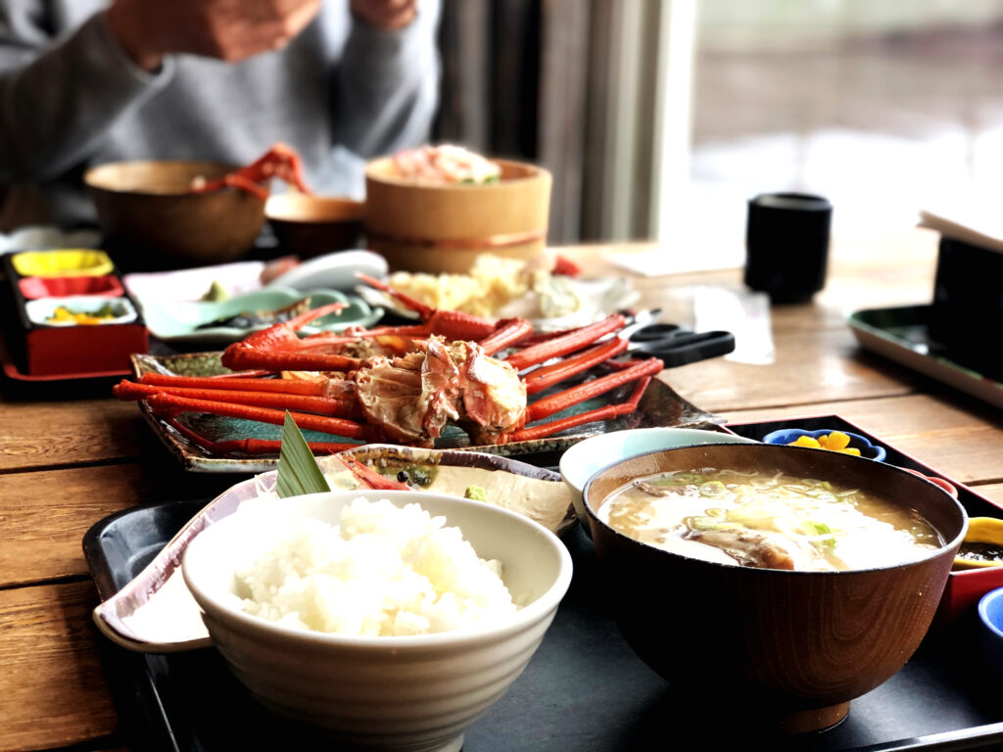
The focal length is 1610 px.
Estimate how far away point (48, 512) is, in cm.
81.5
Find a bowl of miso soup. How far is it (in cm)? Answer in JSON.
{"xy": [770, 573], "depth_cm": 60.0}
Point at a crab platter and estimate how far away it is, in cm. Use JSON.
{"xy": [406, 388], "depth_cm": 82.1}
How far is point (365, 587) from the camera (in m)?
0.613
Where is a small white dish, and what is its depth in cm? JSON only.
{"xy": [623, 449], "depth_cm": 79.1}
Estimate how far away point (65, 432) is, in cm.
92.4
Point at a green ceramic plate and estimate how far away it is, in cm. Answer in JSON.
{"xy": [453, 436], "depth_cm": 87.3}
